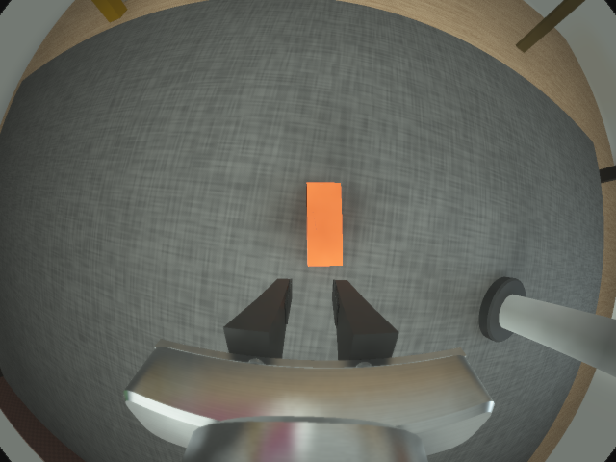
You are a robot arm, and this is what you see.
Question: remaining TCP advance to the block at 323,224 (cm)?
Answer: 8.1

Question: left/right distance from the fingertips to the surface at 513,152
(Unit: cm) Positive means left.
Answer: -31.2

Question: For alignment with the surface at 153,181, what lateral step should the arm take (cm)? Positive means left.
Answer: 18.7

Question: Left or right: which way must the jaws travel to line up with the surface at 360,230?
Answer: right

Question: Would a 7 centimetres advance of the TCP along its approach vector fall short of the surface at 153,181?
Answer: yep

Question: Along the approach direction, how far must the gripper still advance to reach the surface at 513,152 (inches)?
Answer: 6.3

